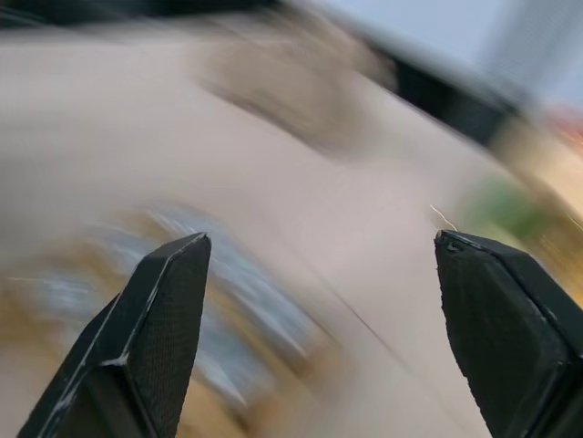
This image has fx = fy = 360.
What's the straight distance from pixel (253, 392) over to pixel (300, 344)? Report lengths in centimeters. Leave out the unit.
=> 4.2
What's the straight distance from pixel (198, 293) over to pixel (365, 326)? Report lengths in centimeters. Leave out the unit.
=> 21.3
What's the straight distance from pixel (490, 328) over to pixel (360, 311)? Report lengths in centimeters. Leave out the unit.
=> 22.2
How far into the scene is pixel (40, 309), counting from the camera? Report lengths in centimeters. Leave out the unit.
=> 20.8
